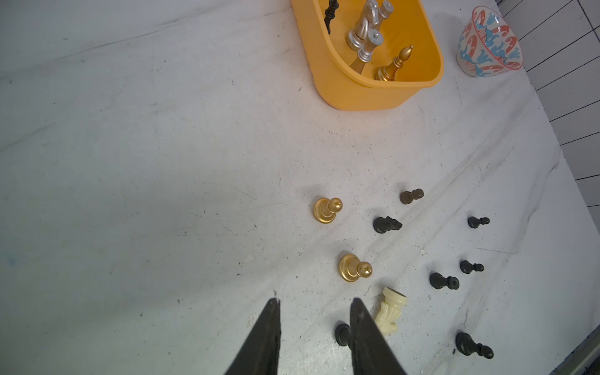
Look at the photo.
If a laser pointer's dot moved from the black pawn at <467, 347> to the gold pawn at <353, 268> on a screen displaying this picture, would it travel right or left?
Options: left | right
left
Cropping away the lower part of the picture bit by bit, which of the black pawn at <467, 347> or the gold pawn at <353, 268> is the last to remain?
Options: the black pawn | the gold pawn
the gold pawn
Trimming the image from the bottom edge upward, which of the black pawn at <467, 347> or the gold pawn at <353, 268> stays visible longer?
Options: the black pawn | the gold pawn
the gold pawn
After exchanging the two side halves of this picture, would the right half contain the black pawn at <467, 347>?
Options: no | yes
no
